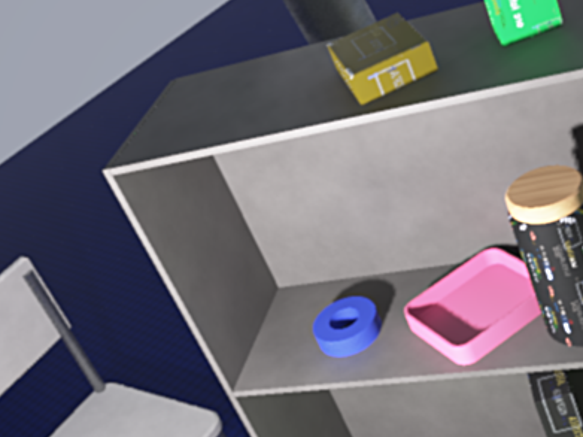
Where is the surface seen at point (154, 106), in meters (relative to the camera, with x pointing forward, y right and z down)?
(0.965, -0.133, -0.108)

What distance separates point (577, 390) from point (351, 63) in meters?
0.510

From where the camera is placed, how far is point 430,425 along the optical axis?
47.35 inches

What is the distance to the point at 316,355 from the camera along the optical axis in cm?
100.9

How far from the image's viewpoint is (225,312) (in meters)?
1.024

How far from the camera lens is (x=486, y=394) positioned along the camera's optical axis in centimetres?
114.6

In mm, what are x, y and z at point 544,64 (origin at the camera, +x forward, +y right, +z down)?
(728, 185, -112)

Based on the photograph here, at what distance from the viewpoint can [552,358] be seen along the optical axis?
0.878 meters

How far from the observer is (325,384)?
968 millimetres

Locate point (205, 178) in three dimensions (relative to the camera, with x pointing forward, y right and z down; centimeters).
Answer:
(102.7, -8.9, -4.1)

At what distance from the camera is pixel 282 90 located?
878 millimetres

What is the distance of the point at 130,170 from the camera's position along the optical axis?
0.875 metres

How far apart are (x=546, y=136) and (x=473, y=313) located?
0.598ft

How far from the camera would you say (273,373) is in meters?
1.012
